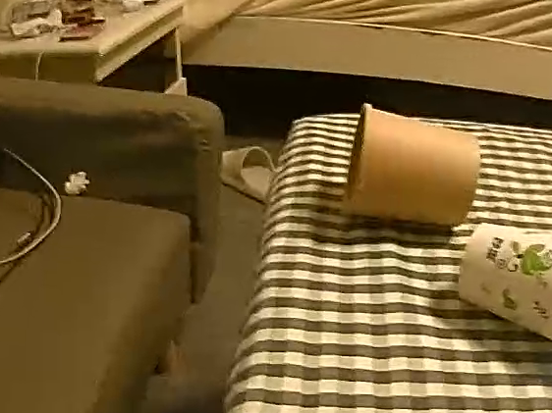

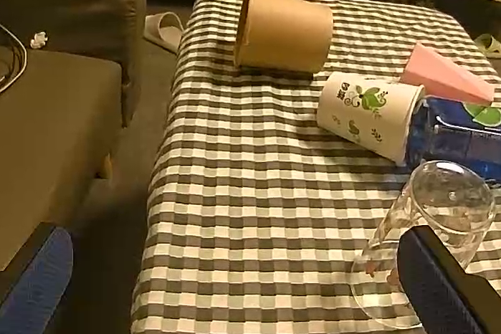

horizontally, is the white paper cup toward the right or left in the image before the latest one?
right
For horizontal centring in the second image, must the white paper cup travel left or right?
left
